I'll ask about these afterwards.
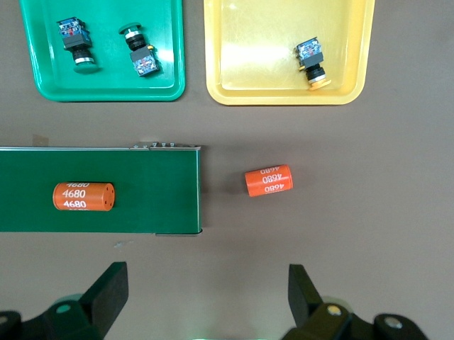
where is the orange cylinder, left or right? left
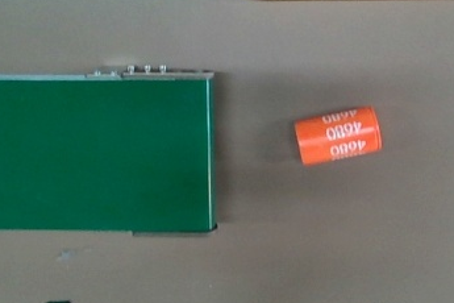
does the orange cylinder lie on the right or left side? right
